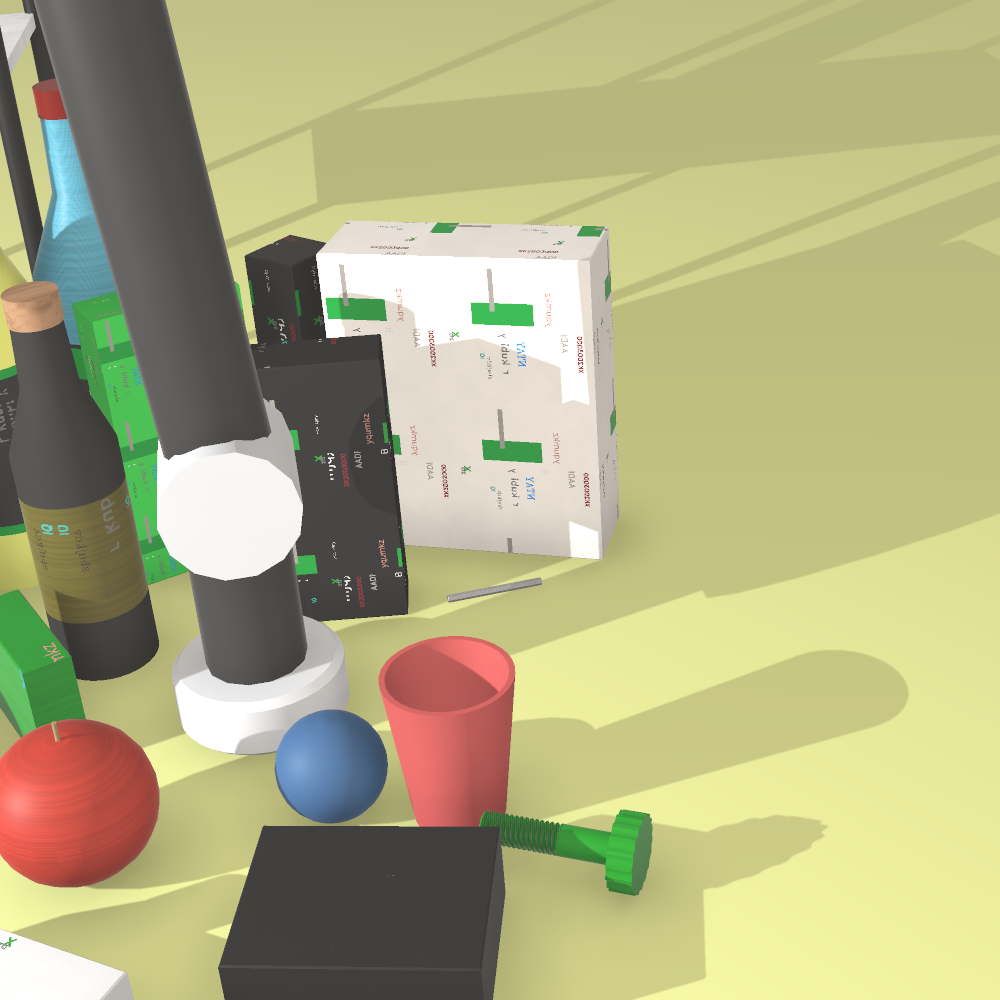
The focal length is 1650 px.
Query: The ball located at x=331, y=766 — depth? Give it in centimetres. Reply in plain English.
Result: About 80.5 centimetres from the camera.
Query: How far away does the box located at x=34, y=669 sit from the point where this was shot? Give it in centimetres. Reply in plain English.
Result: I'd estimate 85.4 centimetres.
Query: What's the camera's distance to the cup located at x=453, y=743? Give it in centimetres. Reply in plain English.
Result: Depth: 78.1 centimetres.
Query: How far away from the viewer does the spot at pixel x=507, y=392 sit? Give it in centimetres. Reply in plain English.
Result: 100.0 centimetres.
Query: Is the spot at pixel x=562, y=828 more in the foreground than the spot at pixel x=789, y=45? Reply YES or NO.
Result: YES
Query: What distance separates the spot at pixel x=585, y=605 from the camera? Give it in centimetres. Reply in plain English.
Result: Roughly 99.9 centimetres.
